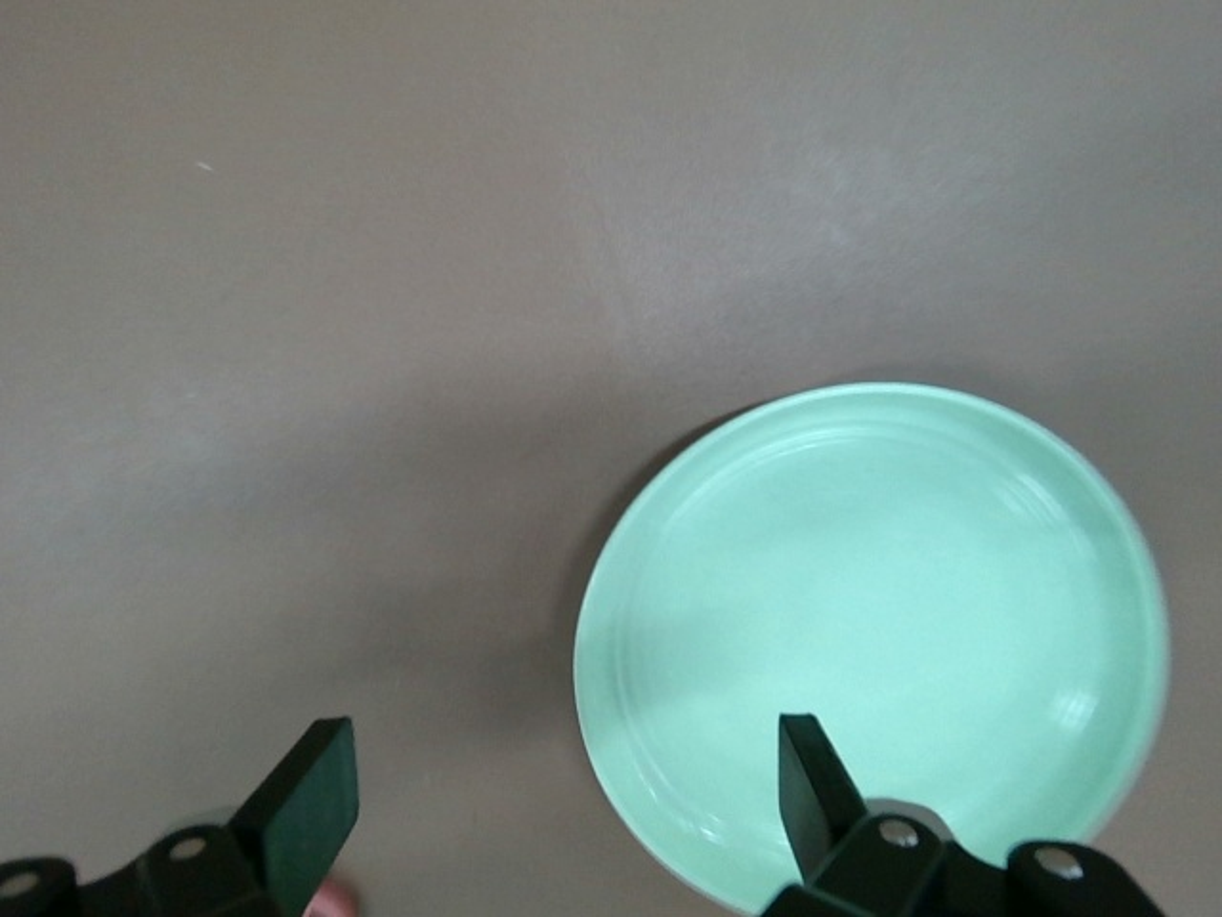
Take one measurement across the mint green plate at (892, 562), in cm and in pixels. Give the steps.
Physical size: about 19.5 cm
Edges: (578, 692), (1156, 575)
Apparent size = sqrt((1156 - 578)^2 + (692 - 575)^2) = 590 px
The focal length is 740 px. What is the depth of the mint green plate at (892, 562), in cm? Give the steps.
Depth = focal length * physical size / apparent size = 740 * 19.5 / 590 = 24.5 cm
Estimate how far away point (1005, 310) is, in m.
0.254
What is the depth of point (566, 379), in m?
0.265
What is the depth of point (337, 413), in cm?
27.1
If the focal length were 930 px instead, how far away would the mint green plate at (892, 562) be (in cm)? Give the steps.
Depth = focal length * physical size / apparent size = 930 * 19.5 / 590 = 30.7 cm
